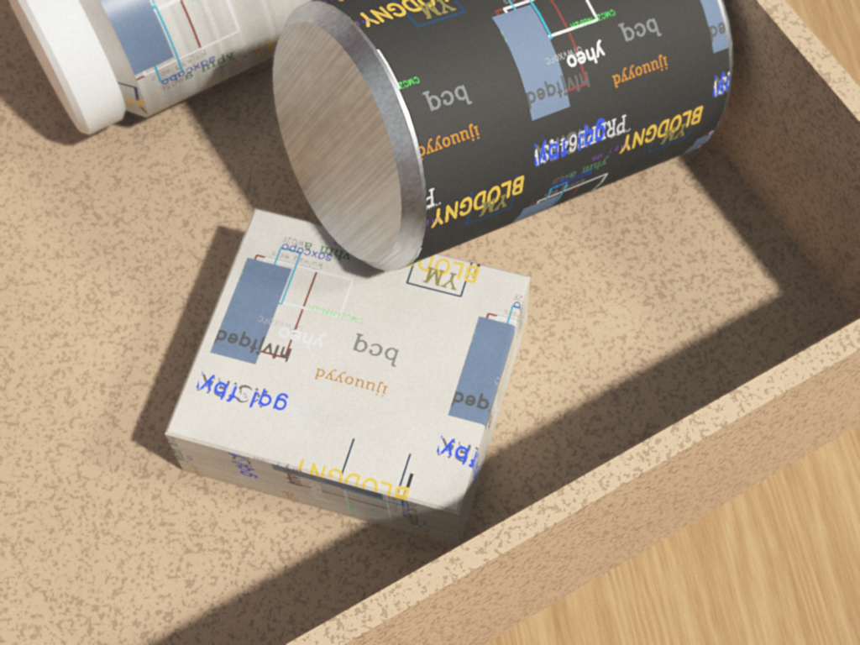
how far away is the point at column 640, row 180 from the camera in this shot
I need it in millimetres.
=> 462
Could you estimate how far the point at column 793, row 49 is from the camera, in millimetres?
=> 397
The box at column 351, row 379 from the can at column 486, row 109, distance, in millimetres?
=> 83
Of the two, the box at column 351, row 379 and the point at column 808, row 18, which one is farther back?
=> point at column 808, row 18
